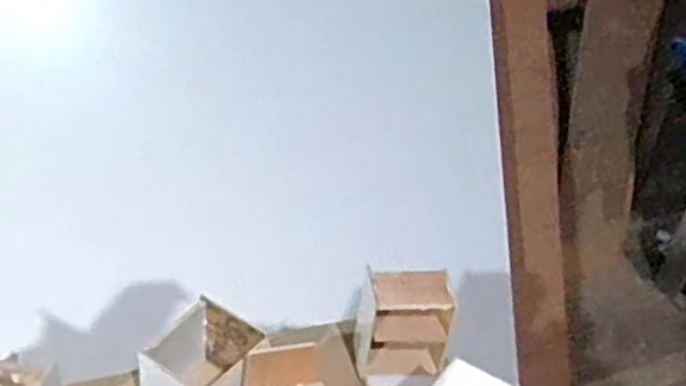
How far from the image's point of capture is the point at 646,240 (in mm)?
2423

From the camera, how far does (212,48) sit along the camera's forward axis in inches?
47.44

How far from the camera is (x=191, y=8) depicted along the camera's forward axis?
46.77 inches

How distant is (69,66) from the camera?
1104 millimetres

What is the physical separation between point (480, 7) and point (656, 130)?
129.9cm

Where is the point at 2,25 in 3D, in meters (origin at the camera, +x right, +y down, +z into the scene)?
(-0.458, -0.222, 1.044)

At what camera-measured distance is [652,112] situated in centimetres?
248.2

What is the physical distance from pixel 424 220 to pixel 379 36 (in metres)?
0.324

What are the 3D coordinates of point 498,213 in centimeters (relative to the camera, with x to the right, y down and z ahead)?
(26.8, 3.8, 127.8)

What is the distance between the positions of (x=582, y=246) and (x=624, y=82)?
496 millimetres

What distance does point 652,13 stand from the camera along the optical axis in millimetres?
2109

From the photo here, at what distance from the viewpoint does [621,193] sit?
7.488 feet

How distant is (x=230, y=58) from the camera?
121.5cm

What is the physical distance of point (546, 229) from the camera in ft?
5.212

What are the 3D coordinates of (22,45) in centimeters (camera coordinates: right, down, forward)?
(-44.0, -19.9, 105.9)

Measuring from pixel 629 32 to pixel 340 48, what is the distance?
1.148 m
